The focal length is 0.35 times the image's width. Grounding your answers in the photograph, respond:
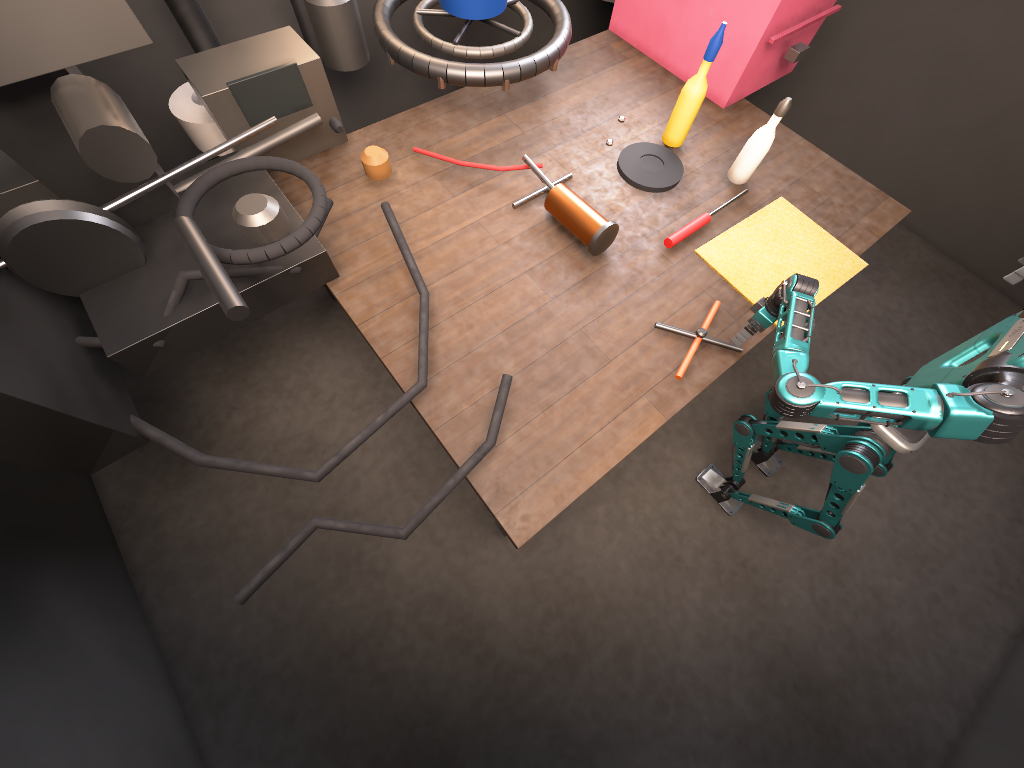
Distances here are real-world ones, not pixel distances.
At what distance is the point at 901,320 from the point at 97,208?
3.48 meters

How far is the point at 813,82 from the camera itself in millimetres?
2465

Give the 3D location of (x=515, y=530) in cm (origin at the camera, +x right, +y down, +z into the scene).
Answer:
(0.9, 37.1, 98.1)

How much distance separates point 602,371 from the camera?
3.856ft

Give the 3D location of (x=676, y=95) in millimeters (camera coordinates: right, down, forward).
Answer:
(745, -1307, 1755)

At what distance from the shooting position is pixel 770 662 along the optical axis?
1500 mm

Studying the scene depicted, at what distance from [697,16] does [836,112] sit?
1.54 metres

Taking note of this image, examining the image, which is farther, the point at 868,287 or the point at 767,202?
the point at 868,287

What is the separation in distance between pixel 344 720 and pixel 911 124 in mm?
4029

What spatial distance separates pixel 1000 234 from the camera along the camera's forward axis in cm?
219.3

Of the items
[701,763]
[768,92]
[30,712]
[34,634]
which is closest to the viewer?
[30,712]

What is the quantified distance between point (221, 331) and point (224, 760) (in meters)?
1.43

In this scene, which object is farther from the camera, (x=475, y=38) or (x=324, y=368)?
(x=475, y=38)

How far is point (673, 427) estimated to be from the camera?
1.86 m

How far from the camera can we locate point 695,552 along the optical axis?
1644mm

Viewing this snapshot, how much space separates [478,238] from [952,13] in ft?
8.88

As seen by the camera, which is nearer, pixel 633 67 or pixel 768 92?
pixel 633 67

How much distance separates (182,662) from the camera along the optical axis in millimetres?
1398

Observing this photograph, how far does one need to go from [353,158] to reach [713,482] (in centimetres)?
200.1

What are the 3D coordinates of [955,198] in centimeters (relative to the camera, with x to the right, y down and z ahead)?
(257.9, -107.9, 225.4)

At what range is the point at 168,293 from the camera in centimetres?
106.1

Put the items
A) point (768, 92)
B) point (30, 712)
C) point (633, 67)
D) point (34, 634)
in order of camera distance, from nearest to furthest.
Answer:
1. point (30, 712)
2. point (34, 634)
3. point (633, 67)
4. point (768, 92)

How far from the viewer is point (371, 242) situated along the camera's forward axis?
1.32 meters
